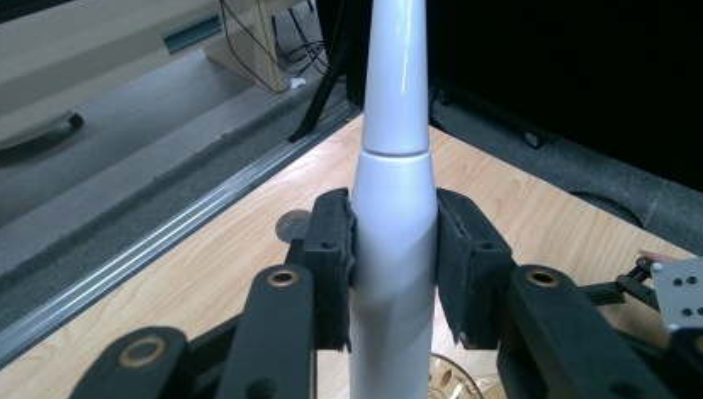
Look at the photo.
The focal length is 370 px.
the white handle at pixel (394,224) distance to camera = 9.0 cm
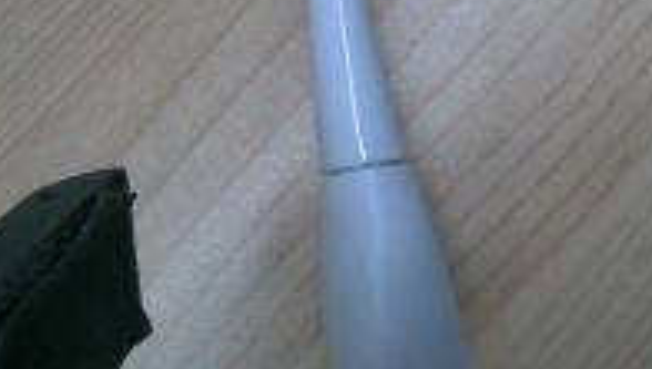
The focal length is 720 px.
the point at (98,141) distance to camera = 15.0 cm
